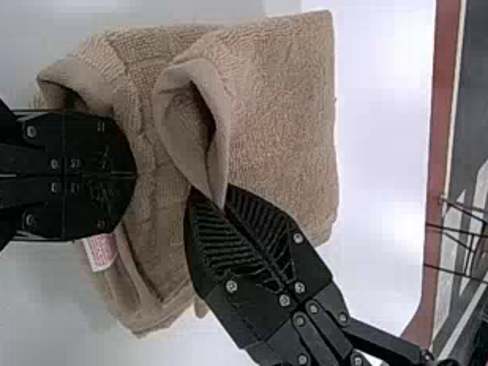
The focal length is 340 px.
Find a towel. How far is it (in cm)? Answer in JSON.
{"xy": [250, 119], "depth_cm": 20.5}
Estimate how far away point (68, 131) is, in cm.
14.4
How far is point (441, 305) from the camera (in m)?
4.33
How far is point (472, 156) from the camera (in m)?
3.61
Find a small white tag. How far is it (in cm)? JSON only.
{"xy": [100, 243], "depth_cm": 18.5}
